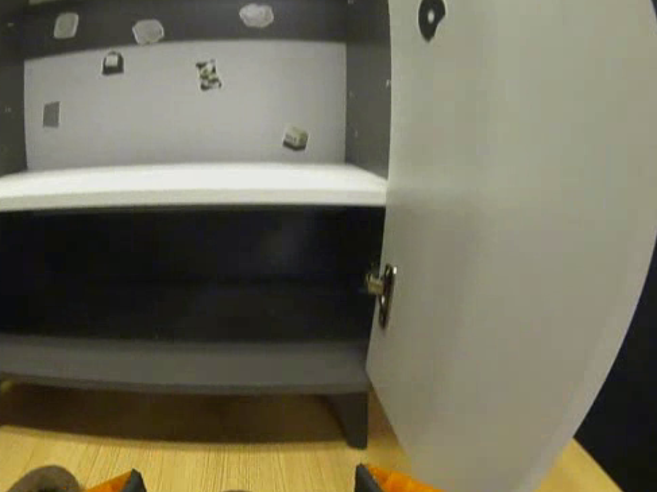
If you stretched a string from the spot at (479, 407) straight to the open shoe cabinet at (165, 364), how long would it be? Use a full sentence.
The segment joining the spot at (479, 407) and the open shoe cabinet at (165, 364) has a length of 12.3 inches.
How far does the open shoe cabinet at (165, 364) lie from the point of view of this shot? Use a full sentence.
From the lens, the open shoe cabinet at (165, 364) is about 15.8 inches away.
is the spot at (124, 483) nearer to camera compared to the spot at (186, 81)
yes
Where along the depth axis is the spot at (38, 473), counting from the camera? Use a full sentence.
The range from the camera to the spot at (38, 473) is 11.4 inches.
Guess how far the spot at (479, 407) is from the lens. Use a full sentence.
The camera depth at the spot at (479, 407) is 8.9 inches.
